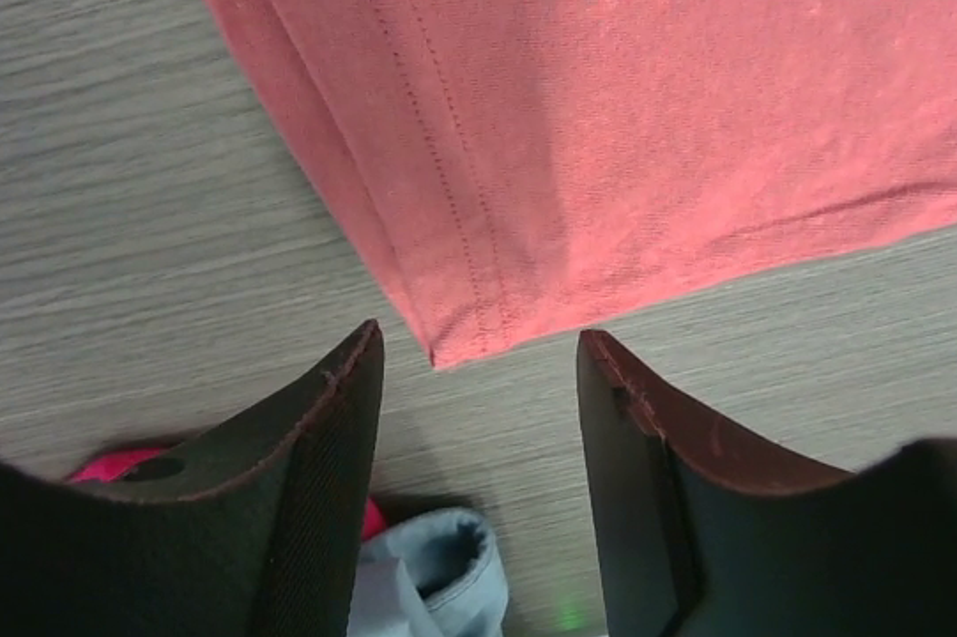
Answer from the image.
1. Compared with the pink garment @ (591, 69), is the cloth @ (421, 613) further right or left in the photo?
left
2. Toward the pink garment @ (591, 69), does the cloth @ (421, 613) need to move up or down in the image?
up
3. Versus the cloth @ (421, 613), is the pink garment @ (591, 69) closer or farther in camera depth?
closer
